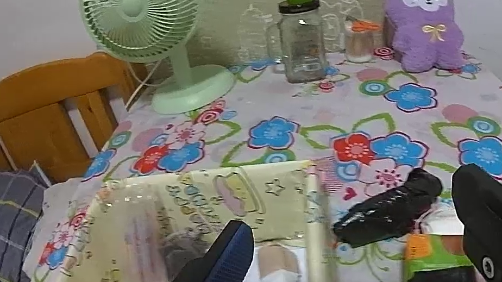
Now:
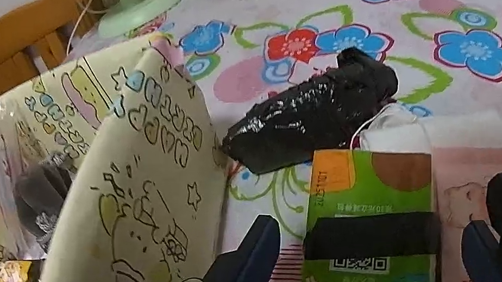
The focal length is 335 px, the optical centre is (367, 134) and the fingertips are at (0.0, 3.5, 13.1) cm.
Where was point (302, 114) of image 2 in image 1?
[390, 211]
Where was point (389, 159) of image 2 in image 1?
[449, 238]
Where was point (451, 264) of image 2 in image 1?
out of view
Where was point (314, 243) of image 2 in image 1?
out of view
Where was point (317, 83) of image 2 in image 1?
[398, 191]
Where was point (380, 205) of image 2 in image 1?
[447, 263]
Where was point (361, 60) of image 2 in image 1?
[424, 176]
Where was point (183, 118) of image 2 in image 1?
[326, 217]
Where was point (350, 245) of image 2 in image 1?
out of view
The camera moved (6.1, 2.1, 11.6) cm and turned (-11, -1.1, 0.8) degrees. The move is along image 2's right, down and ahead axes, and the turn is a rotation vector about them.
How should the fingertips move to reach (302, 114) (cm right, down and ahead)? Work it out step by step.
Same point in image 1: (390, 211)
Lens distortion: small
Without the rotation = (390, 211) rotated by (11, 1.1, -0.8) degrees = (396, 145)
Parallax in x = 396 - 302 = 94 px
Pixels from centre = 396 - 367 = 29 px
Depth = (focal length * move right - pixels from centre * move ahead) / parallax = (335 * 6.1 - 29 * 11.6) / 94 = (2043.5 - 336.4) / 94 = 1707.1 / 94 = 18.2 cm
Right of the camera = (x - centre x) * depth / focal length = (302 - 367) * 18.2 / 335 = -3.5 cm
Down from the camera = (y - centre y) * depth / focal length = (114 - 134) * 18.2 / 335 = -1.1 cm
Offset = (right, down, depth) - fingertips = (-3.5, -1.1, 18.2) - (0.0, 3.5, 13.1) = (-3.5, -4.6, 5.1) cm
Between the fingers? no
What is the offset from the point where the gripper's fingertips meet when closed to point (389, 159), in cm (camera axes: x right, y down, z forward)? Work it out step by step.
Same point in image 1: (449, 238)
Lens distortion: too large to triangulate
Estimated depth ≈ 14.5 cm
Right of the camera = (x - centre x) * depth / focal length = (389 - 367) * 14.5 / 335 = 1.0 cm
Down from the camera = (y - centre y) * depth / focal length = (159 - 134) * 14.5 / 335 = 1.1 cm
Offset = (right, down, depth) - fingertips = (1.0, 1.1, 14.5) - (0.0, 3.5, 13.1) = (1.0, -2.4, 1.4) cm
Between the fingers? no
